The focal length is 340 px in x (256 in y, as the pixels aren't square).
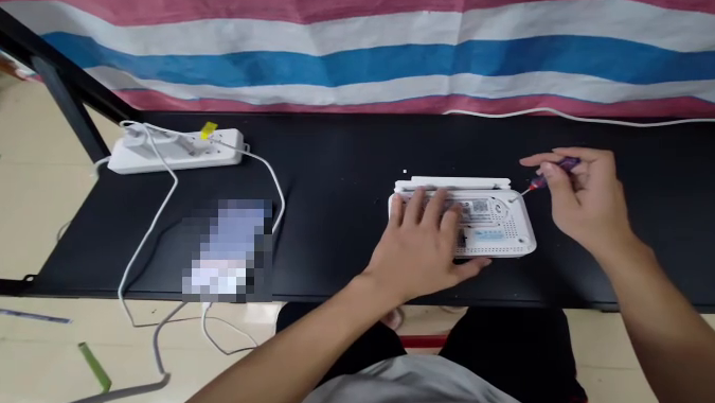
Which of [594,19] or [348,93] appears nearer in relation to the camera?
[594,19]

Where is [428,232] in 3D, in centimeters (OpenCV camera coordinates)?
(8.2, 4.6, 37.9)

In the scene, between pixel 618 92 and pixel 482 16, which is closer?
pixel 482 16

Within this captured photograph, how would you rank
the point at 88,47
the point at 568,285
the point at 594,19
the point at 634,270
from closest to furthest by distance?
the point at 634,270 → the point at 594,19 → the point at 568,285 → the point at 88,47

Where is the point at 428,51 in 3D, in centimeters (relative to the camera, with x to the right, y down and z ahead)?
(9.4, -26.1, 41.7)

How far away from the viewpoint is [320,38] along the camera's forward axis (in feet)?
1.265

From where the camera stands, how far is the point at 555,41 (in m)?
0.386

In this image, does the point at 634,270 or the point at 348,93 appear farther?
the point at 348,93

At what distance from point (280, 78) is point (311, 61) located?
7.5cm

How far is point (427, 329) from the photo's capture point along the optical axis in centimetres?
105.0

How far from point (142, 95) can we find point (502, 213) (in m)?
0.673

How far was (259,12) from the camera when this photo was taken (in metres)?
0.358

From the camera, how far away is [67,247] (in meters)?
0.534

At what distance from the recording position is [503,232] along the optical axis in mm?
415

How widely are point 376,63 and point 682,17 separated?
13.71 inches

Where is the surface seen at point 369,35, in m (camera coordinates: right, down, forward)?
(0.015, -0.261, 0.383)

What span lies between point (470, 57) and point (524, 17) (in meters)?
0.089

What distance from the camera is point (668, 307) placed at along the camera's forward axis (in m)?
0.288

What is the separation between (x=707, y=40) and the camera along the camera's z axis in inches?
12.59

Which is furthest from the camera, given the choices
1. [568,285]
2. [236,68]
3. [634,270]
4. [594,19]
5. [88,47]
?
[88,47]

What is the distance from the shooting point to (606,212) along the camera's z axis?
0.300 metres

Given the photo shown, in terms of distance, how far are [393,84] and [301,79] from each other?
13.6 centimetres

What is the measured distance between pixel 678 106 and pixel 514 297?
485 mm
